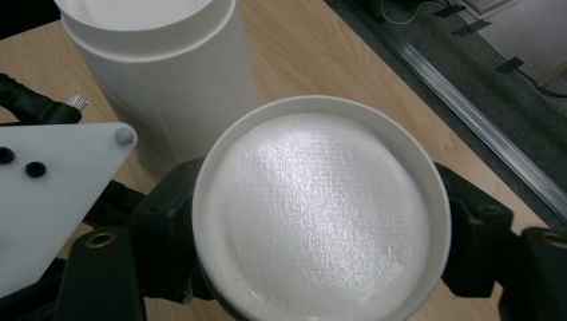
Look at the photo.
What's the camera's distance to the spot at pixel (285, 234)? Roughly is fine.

I'd estimate 7 cm.

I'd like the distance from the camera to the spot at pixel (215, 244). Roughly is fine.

Roughly 7 cm.

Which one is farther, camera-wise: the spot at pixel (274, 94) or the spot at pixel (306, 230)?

The spot at pixel (274, 94) is deeper.

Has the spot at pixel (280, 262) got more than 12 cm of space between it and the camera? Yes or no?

No.

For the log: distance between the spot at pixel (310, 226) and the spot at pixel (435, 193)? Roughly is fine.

That's roughly 3 cm.

